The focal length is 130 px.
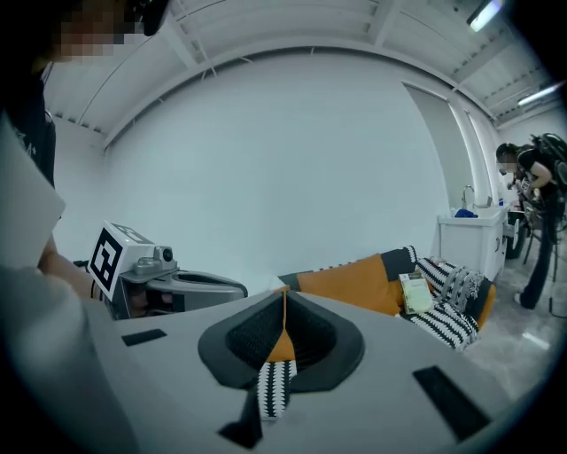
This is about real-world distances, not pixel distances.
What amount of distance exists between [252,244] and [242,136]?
78.4 centimetres

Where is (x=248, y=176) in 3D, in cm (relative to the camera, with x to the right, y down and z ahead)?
(-24.9, -33.8, 86.2)

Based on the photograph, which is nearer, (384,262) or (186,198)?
(384,262)

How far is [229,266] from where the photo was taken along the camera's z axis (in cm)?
87.7

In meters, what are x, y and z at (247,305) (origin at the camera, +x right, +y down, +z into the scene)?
(-0.025, 0.053, 0.079)

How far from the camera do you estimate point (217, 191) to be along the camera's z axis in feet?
2.872

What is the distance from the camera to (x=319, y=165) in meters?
0.838

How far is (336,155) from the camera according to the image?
83.0cm

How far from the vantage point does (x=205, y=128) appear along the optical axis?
0.873 m

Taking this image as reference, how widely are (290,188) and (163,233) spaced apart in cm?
112.3

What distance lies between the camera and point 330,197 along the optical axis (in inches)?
33.09

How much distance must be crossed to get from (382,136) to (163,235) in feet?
6.477

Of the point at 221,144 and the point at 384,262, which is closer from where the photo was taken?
the point at 384,262

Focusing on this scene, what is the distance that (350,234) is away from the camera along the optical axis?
84.1 cm

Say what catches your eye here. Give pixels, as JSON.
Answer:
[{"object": "white cabinet", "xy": [470, 244]}]

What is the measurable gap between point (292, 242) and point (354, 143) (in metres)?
0.842

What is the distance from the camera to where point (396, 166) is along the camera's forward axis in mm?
804
